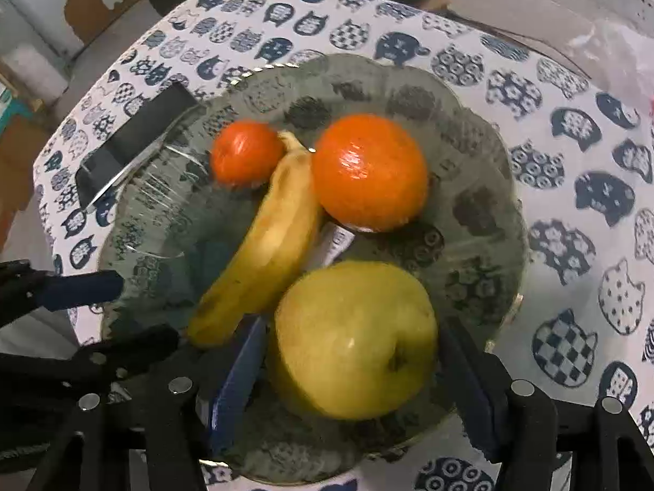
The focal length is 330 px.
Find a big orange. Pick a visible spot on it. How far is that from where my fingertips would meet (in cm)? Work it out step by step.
Where the fingertips would meet: at (351, 330), depth ≈ 12.9 cm
Big orange: at (370, 171), depth ≈ 15.2 cm
Forward = object depth - fingertip depth = 15.2 - 12.9 = 2.3 cm
Right of the fingertips ≈ 0.9 cm
Down from the fingertips ≈ -6.8 cm
Straight-line distance = sqrt(forward^2 + right^2 + down^2) = sqrt(2.3^2 + 0.9^2 + (-6.8)^2) = 7.2 cm
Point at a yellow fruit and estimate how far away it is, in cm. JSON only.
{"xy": [269, 258], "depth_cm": 16.6}
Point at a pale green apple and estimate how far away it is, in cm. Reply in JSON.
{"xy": [355, 326], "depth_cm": 9.8}
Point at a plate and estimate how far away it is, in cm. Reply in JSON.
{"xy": [180, 227], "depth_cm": 22.8}
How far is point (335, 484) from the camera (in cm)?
13.7
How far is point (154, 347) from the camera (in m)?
0.128
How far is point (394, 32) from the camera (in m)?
0.240
